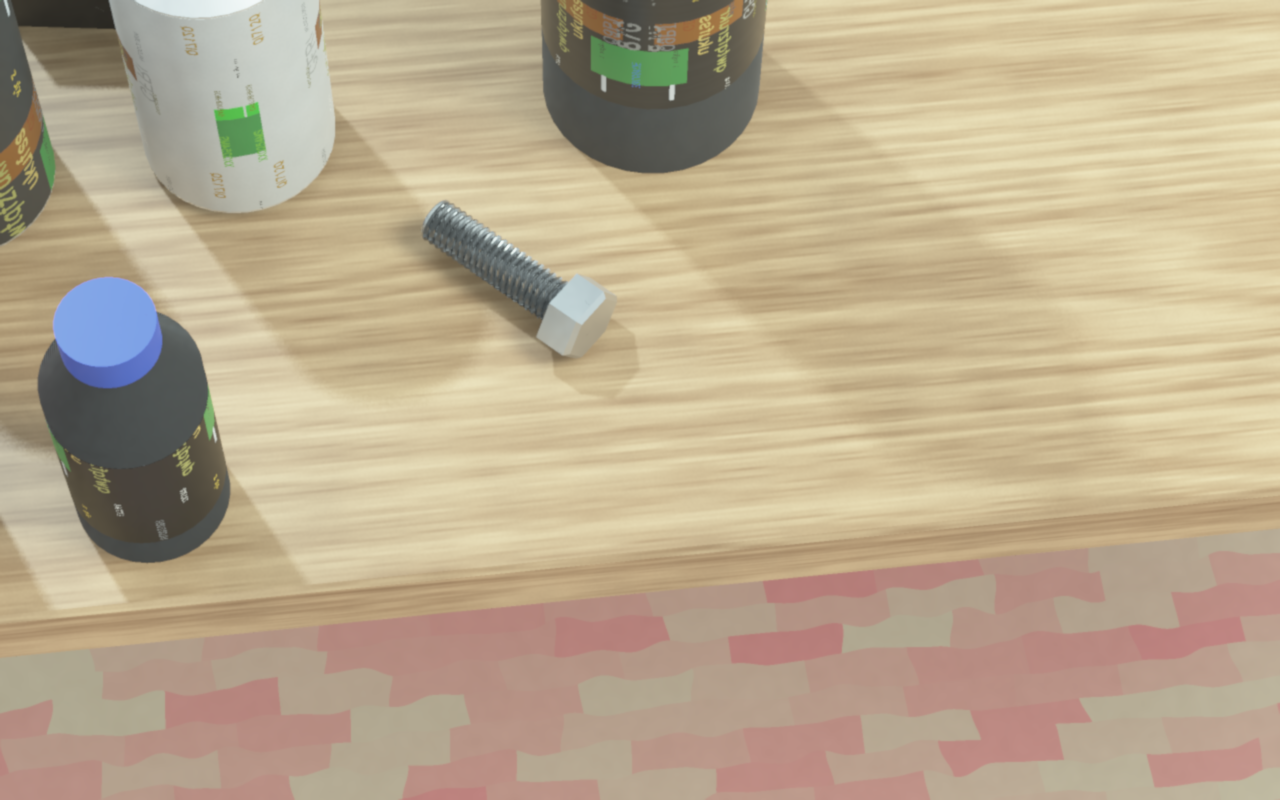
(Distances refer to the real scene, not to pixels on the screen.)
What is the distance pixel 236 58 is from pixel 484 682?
2.963ft

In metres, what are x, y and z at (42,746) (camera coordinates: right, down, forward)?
(-0.350, 0.203, 1.797)

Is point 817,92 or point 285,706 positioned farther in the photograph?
point 285,706

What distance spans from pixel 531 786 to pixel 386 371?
0.81 m

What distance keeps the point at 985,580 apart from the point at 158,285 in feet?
3.01

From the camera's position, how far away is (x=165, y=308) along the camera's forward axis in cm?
102.6

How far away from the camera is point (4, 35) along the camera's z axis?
95.9 cm

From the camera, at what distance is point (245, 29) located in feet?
3.12

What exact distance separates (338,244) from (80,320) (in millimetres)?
160

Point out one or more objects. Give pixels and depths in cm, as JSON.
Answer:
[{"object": "bottle", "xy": [133, 424], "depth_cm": 90.9}]

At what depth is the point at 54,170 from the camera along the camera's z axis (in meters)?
1.04

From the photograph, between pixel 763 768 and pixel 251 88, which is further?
pixel 763 768

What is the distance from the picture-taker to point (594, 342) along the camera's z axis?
3.347 feet

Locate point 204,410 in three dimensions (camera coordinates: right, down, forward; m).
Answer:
(-0.132, 0.003, 0.932)

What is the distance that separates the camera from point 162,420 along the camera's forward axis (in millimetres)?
913

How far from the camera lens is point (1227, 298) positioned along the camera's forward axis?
1.03 m

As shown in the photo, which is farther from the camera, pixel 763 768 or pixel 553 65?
pixel 763 768

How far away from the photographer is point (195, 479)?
0.95m
